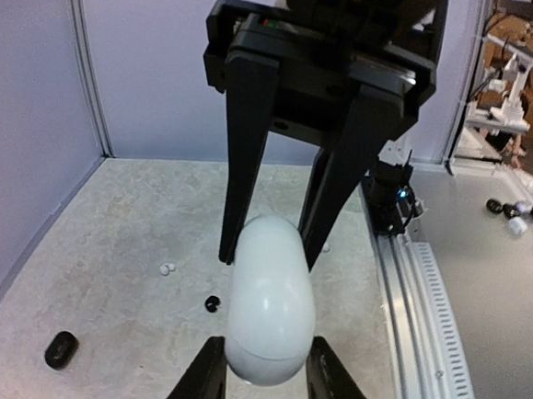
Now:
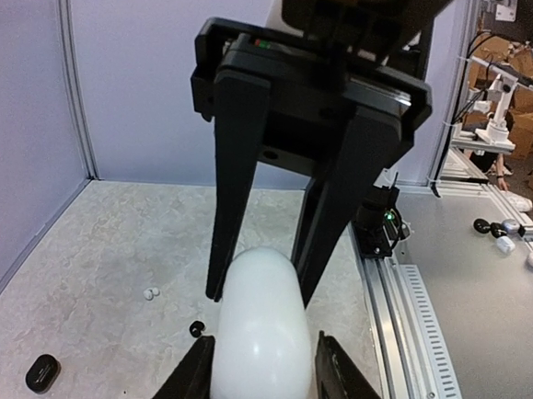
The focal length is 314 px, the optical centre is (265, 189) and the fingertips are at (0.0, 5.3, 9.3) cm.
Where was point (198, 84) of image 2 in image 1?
[210, 61]
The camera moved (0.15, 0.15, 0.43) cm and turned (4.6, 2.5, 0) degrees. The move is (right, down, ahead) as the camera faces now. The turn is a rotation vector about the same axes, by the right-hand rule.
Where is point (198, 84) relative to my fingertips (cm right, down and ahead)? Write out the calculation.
In image 1: (210, 61)
Lens distortion: small
Corrected for the turn = (210, 61) rotated by (-4.6, -2.5, 0) degrees = (198, 89)
Shift in y = 89 - 84 = 5 px, too small to triangulate
Depth by eye ~ 13.1 cm
Right of the camera ~ -3.0 cm
Down from the camera ~ -4.7 cm
Offset = (right, down, depth) - fingertips = (-3.0, -4.7, 13.1) - (0.0, 5.3, 9.3) = (-3.0, -10.0, 3.8) cm
Is that point where the fingertips would close? no
